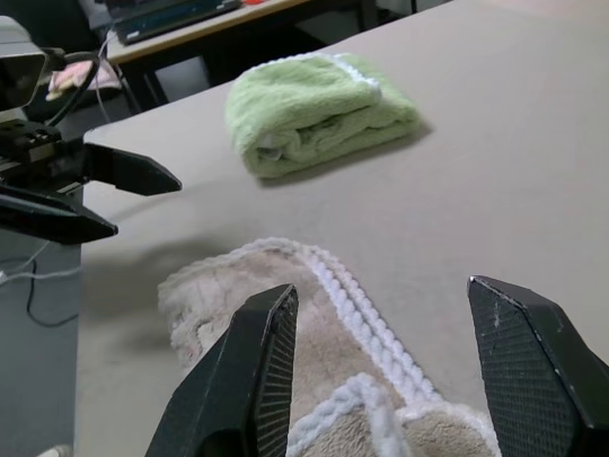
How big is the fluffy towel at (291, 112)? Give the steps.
Real size ≈ 14.7 cm
Edges: (231, 132), (388, 82)
Apparent size = √((388 − 231)² + (132 − 82)²) = 165 px
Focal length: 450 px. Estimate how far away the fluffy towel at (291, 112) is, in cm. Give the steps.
Depth = focal length × real size ÷ apparent size = 450 × 14.7 ÷ 165 = 40.1 cm
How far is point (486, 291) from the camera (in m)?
0.095
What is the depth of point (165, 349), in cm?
26.6
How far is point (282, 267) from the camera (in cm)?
28.6
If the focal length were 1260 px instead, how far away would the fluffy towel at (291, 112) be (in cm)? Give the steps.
Depth = focal length × real size ÷ apparent size = 1260 × 14.7 ÷ 165 = 112.3 cm
